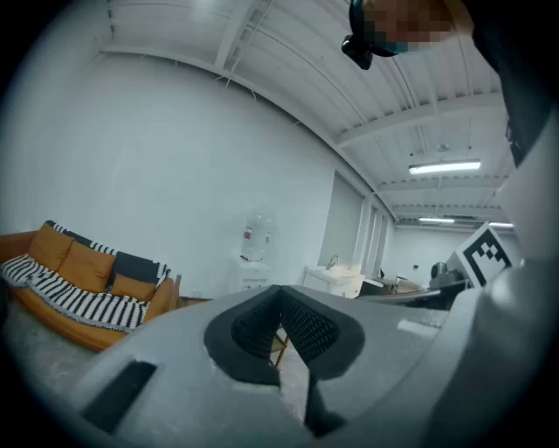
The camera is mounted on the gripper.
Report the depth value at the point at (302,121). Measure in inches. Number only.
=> 63.2
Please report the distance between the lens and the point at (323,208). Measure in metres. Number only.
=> 2.022
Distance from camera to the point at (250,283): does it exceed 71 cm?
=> Yes
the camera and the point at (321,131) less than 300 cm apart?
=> Yes
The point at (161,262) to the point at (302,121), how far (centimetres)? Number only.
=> 237.3
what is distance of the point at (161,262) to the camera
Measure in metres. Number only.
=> 0.915
